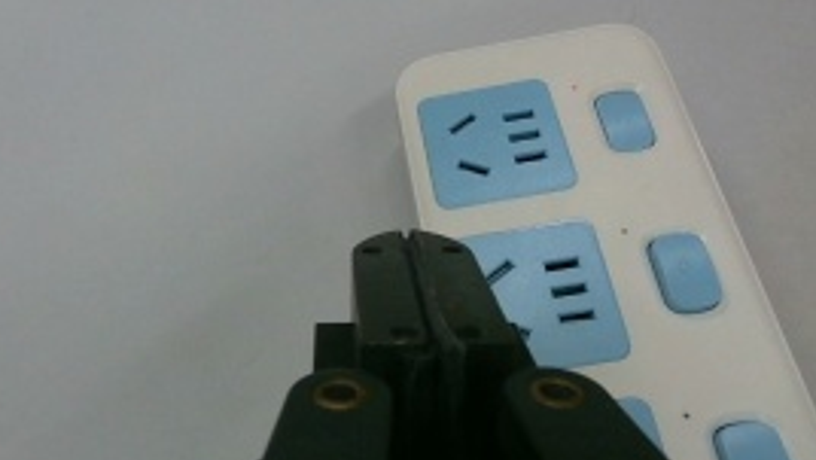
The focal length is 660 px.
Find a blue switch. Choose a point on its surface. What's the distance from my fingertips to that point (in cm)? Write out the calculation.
Where the fingertips would meet: pixel (413, 278), depth ≈ 11.2 cm
Blue switch: pixel (683, 263), depth ≈ 14.4 cm
Ahead = object depth - fingertip depth = 14.4 - 11.2 = 3.2 cm
Right of the fingertips ≈ 6.3 cm
Down from the fingertips ≈ -0.1 cm
Total distance = sqrt(ahead^2 + right^2 + down^2) = sqrt(3.2^2 + 6.3^2 + (-0.1)^2) = 7.1 cm
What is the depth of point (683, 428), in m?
0.131
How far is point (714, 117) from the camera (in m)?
0.194
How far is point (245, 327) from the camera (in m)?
0.184
